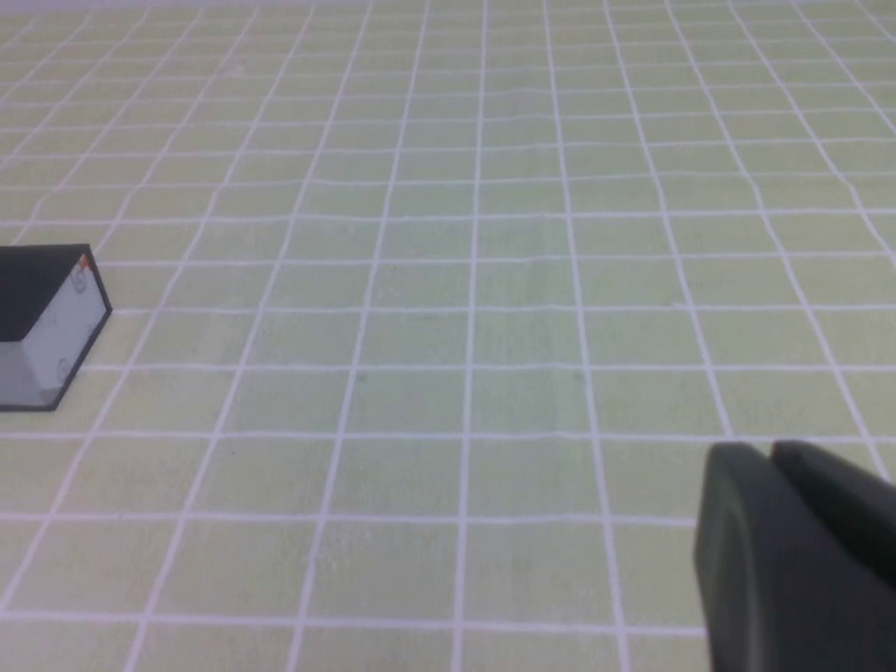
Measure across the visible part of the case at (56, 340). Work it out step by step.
Real size ≈ 6.9 cm
Edge pixels: (56, 245), (56, 406)
Size in pixels = 406 − 245 = 161 px
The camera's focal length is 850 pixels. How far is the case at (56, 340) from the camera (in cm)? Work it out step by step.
Distance from the camera = focal length × real size / size in pixels = 850 × 6.9 / 161 = 36.4 cm
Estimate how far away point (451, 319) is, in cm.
37.3
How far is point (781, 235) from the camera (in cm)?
40.6
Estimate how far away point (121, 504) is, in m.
0.305
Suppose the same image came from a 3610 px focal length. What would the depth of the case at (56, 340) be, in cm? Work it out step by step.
Distance from the camera = focal length × real size / size in pixels = 3610 × 6.9 / 161 = 154.7 cm
